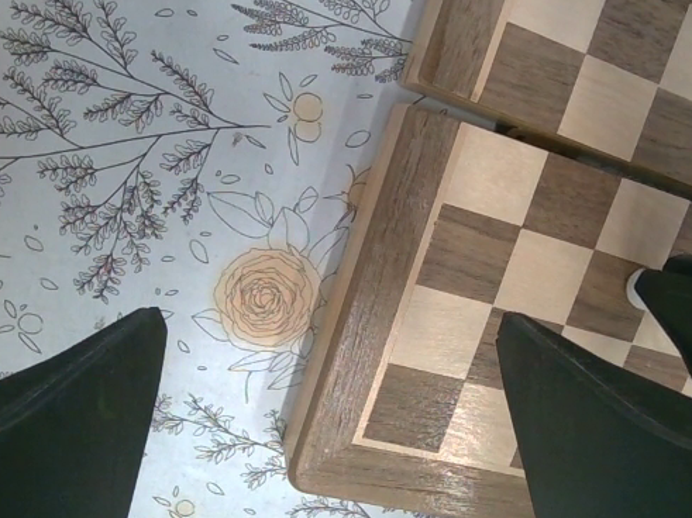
Looking at this photo, what's the depth of the spot at (385, 480) (cm)? No need to be exact. Use a full sentence. From where the picture was taken, the spot at (385, 480) is about 23 centimetres away.
Depth reading at the spot at (588, 230) (cm)? No need to be exact. Use a full sentence. The depth of the spot at (588, 230) is 22 centimetres.
How far away from the viewer does the spot at (437, 71) sit (cm)? No need to be exact. Use a full sentence. The range from the camera to the spot at (437, 71) is 19 centimetres.
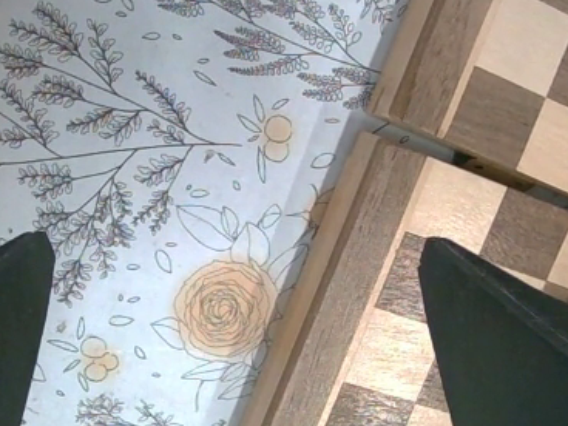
Looking at this photo, what's the depth of the spot at (202, 207) (cm)? No need to be exact. Use a full sentence. From where the picture was taken, the spot at (202, 207) is about 25 centimetres away.
Depth reading at the spot at (30, 57) (cm)? No need to be exact. Use a full sentence. The depth of the spot at (30, 57) is 22 centimetres.
How far away from the viewer does the spot at (122, 192) sit (cm)? No need to be exact. Use a full sentence. The range from the camera to the spot at (122, 192) is 24 centimetres.
